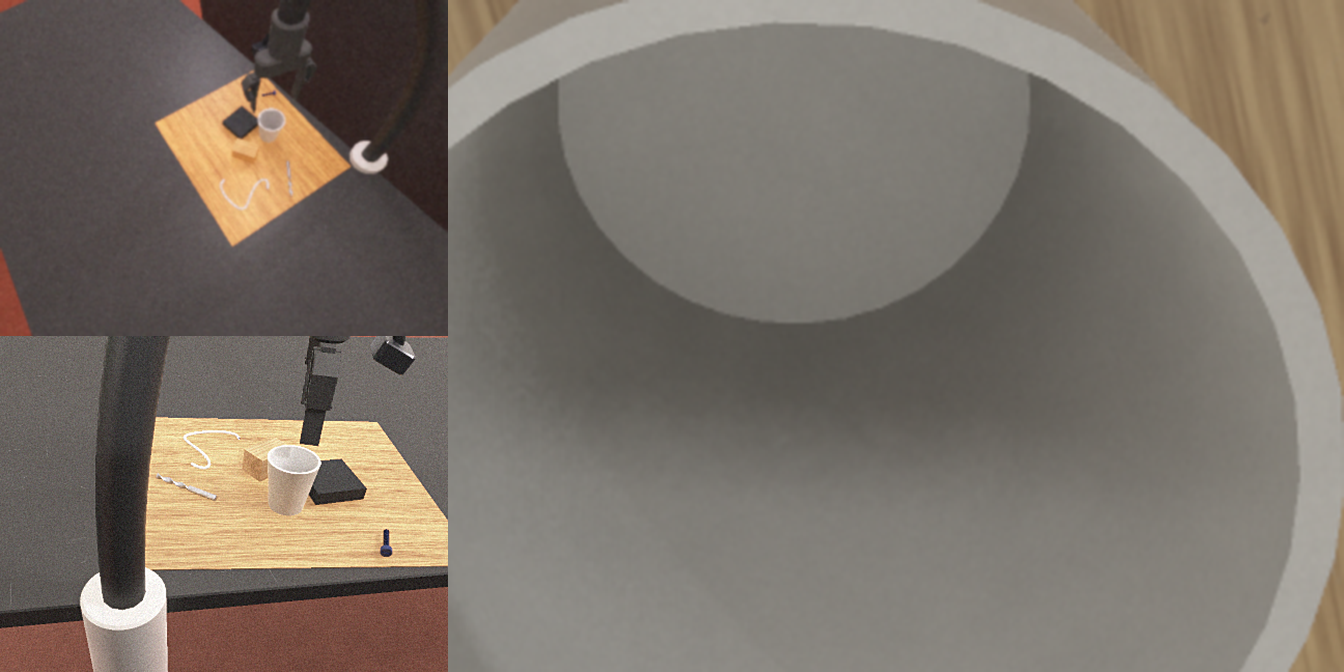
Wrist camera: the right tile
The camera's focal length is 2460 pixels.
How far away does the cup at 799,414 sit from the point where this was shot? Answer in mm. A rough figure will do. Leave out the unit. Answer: 226
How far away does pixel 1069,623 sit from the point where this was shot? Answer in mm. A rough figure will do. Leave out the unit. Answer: 190
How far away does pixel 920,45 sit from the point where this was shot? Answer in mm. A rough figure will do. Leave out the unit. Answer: 227
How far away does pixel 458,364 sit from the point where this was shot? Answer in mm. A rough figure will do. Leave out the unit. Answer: 195
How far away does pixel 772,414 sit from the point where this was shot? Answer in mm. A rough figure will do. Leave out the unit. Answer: 226
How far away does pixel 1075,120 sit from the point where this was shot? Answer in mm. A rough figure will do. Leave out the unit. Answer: 212
